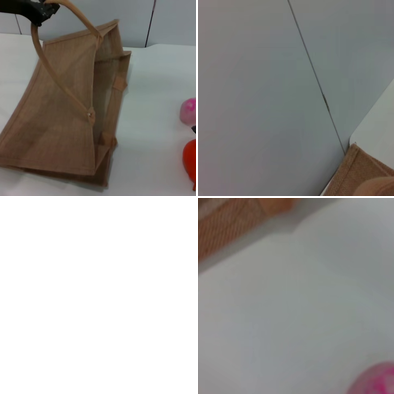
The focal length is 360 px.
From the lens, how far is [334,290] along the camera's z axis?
1.024ft

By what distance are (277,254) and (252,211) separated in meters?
0.043

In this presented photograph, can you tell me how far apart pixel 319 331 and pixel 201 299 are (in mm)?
97

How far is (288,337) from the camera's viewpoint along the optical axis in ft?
0.940

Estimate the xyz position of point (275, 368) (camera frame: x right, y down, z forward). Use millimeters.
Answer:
(-15, 55, 274)

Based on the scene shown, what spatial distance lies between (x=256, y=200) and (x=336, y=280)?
9.8 centimetres

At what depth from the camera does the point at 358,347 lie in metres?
0.295

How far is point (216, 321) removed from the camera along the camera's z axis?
28.0 cm

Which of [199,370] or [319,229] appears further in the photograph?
[319,229]

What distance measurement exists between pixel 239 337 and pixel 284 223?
0.374 ft

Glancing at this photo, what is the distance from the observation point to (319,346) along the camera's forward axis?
288 millimetres

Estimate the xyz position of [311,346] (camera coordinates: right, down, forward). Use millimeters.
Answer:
(12, 40, 287)

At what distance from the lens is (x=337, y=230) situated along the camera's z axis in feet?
1.108

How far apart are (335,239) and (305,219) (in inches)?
1.28

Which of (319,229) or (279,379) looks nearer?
(279,379)

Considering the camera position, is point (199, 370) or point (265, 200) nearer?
point (199, 370)

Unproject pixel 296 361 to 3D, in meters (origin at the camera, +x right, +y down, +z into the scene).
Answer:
(0.000, 0.051, 0.280)

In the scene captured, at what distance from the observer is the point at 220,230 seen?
0.305m

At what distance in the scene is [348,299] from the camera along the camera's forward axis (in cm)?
31.1

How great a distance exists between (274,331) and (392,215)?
16.8 cm

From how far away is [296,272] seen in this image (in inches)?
12.28
